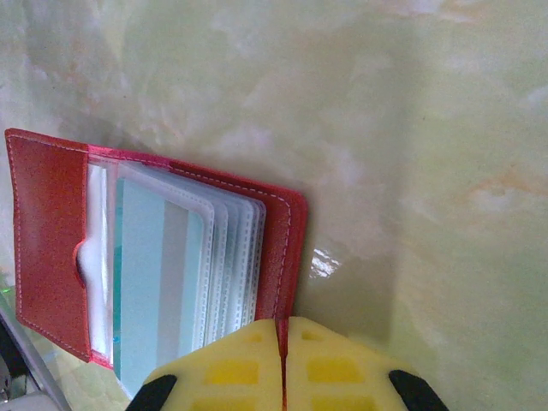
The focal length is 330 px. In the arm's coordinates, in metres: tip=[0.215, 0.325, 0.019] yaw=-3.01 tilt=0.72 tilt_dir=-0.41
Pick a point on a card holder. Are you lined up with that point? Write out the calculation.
Card holder: pixel (50, 167)
Where the gripper would land if lowered vertically: (296, 327)
Offset right in the picture ≈ -0.112 m
Offset up in the picture ≈ 0.051 m
Picture right, in the arm's axes = (cos(yaw), sin(yaw)) = (cos(-3.01), sin(-3.01)) = (-0.991, -0.131)
Picture up, in the arm's axes = (-sin(yaw), cos(yaw)) = (0.131, -0.991)
Move = offset right · picture right + offset up · picture up = -0.112 · (-0.991, -0.131) + 0.051 · (0.131, -0.991) = (0.118, -0.036) m
New position = tip + move = (0.215, 0.325) + (0.118, -0.036) = (0.333, 0.289) m
Distance to move = √(0.118² + (-0.036)²) = 0.123 m
Lined up (within 0.02 m)? 0.123 ≥ 0.02, so no
